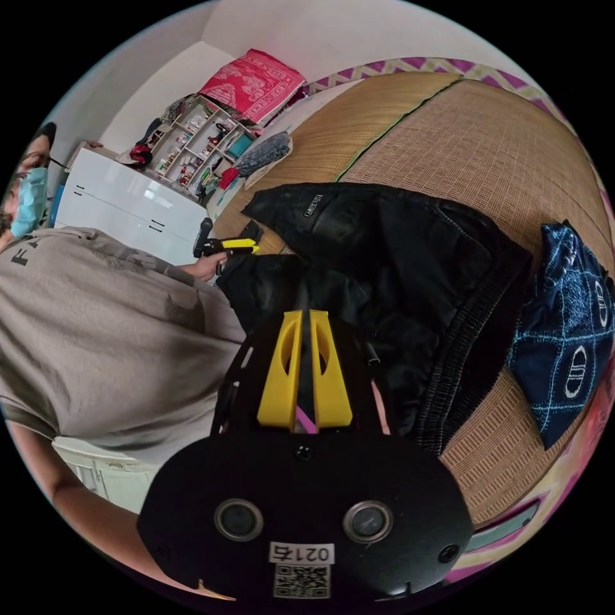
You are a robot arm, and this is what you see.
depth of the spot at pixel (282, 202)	616 mm
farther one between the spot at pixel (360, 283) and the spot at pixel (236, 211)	the spot at pixel (236, 211)
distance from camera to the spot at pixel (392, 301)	301 mm
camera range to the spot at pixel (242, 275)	590 mm
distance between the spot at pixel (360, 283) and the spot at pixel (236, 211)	952 mm
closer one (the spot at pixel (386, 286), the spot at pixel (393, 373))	the spot at pixel (393, 373)
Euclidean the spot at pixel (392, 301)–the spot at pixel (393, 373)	124 mm
